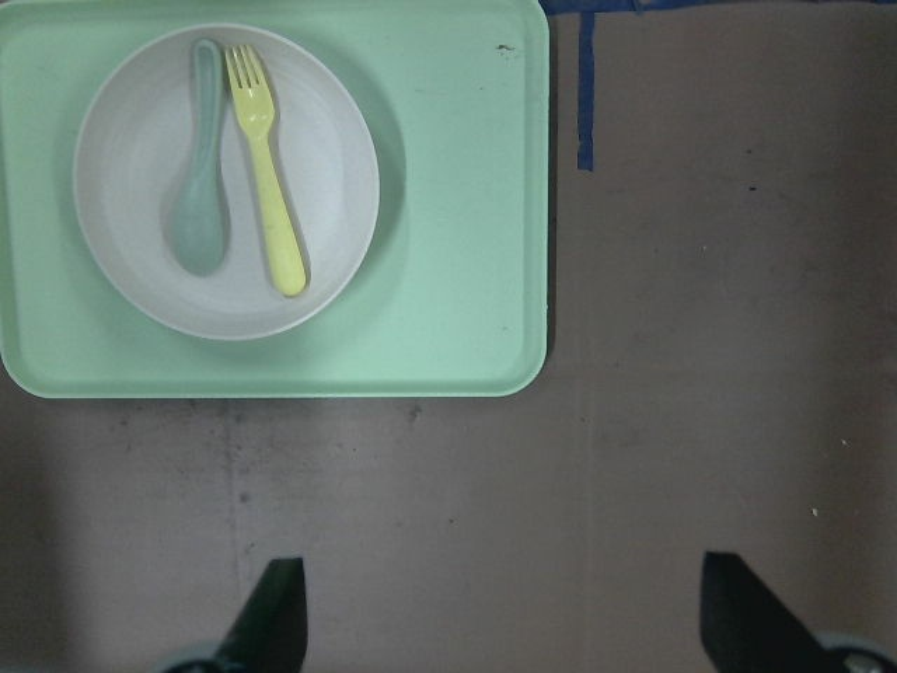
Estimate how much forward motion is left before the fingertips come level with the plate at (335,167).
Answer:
About 283 mm
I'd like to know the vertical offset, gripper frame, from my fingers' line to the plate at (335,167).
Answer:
Up by 142 mm
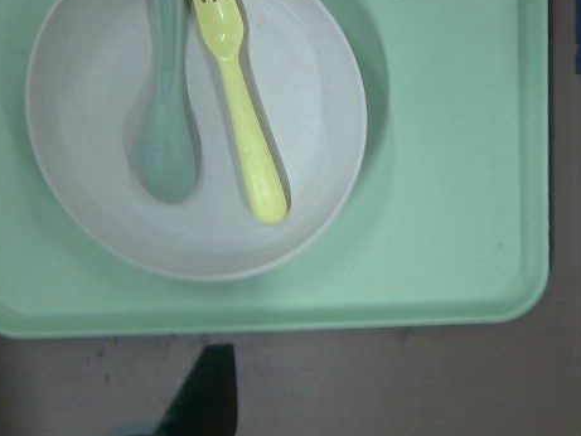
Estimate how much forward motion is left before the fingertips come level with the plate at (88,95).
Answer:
About 199 mm
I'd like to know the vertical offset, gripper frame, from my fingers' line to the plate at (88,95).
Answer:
Up by 69 mm
